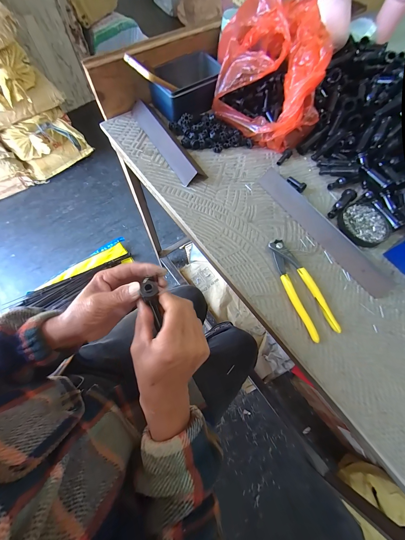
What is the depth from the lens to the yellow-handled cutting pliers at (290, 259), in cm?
33.5
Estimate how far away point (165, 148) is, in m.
0.414
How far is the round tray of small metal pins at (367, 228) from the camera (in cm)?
38.4
